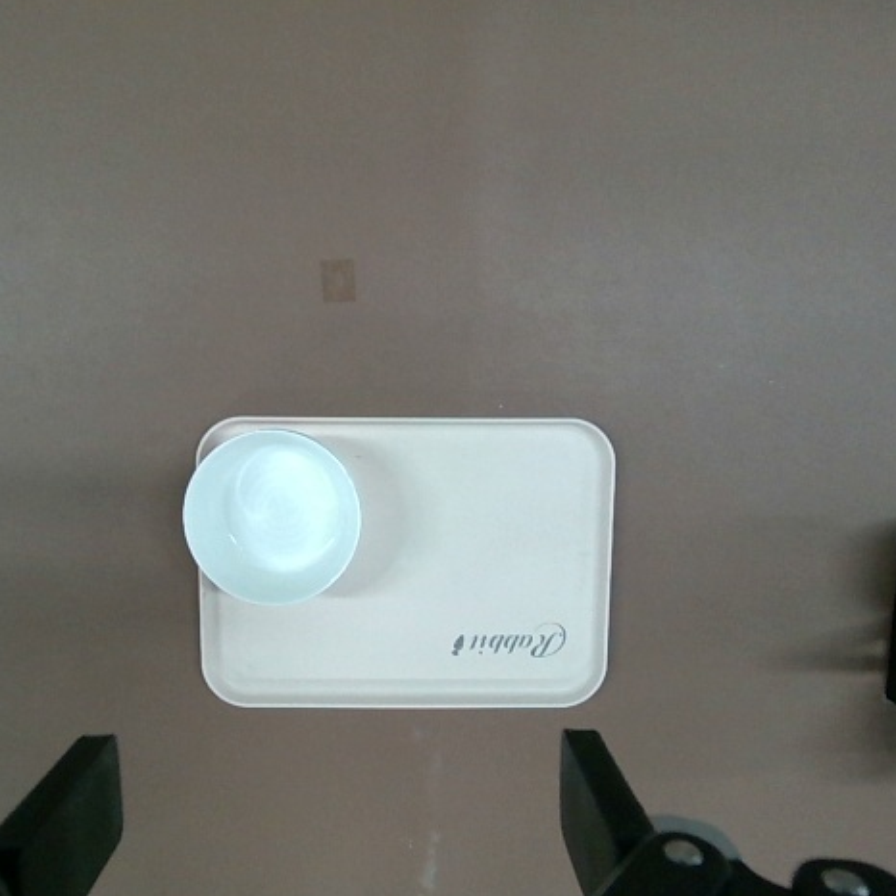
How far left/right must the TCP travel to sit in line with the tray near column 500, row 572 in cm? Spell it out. right nine centimetres
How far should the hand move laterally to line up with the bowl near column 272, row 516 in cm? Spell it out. left eight centimetres
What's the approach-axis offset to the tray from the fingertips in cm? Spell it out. thirty-nine centimetres
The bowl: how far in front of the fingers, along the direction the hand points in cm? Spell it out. thirty-eight centimetres
